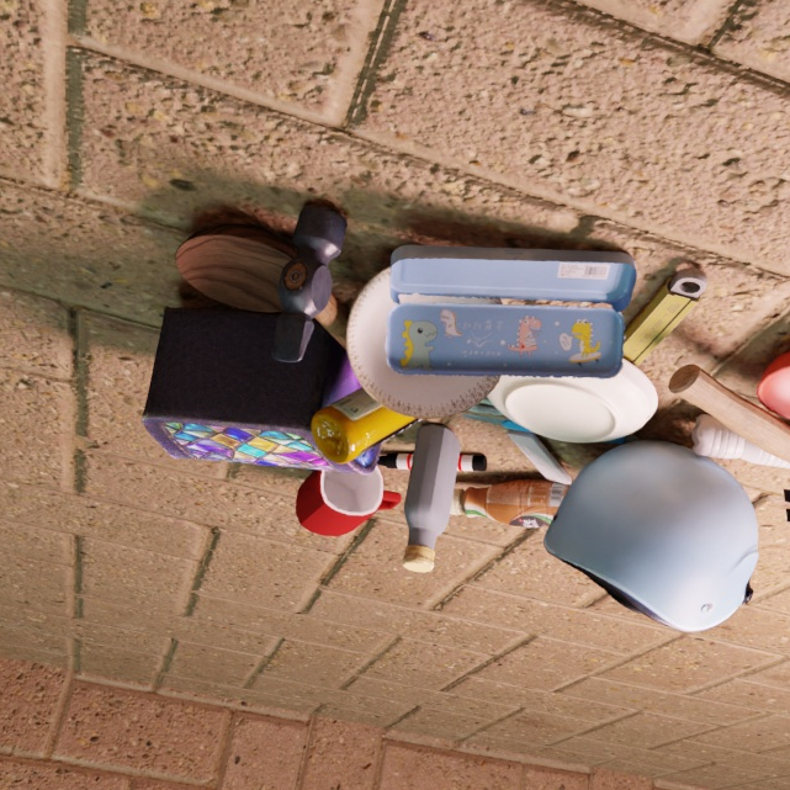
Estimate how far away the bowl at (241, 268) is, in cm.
99.5
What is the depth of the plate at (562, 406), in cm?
112.3
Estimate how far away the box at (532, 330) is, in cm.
96.6
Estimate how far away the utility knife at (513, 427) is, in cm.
124.4
